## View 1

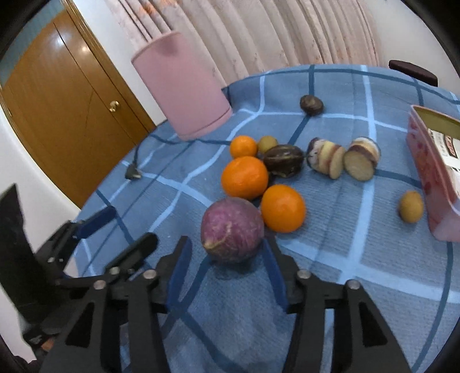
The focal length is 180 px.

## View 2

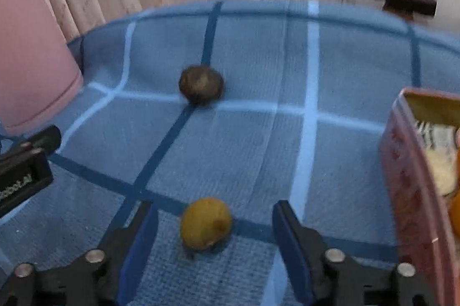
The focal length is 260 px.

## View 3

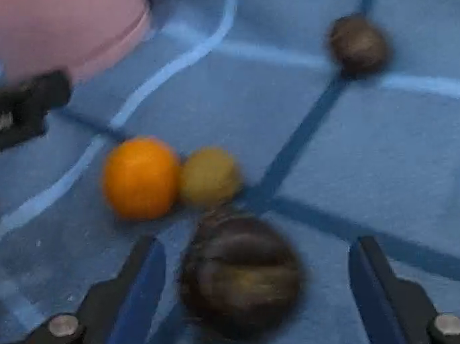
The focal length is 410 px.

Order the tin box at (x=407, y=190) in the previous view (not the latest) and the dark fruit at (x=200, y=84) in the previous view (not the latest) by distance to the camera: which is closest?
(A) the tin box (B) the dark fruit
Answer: (A)
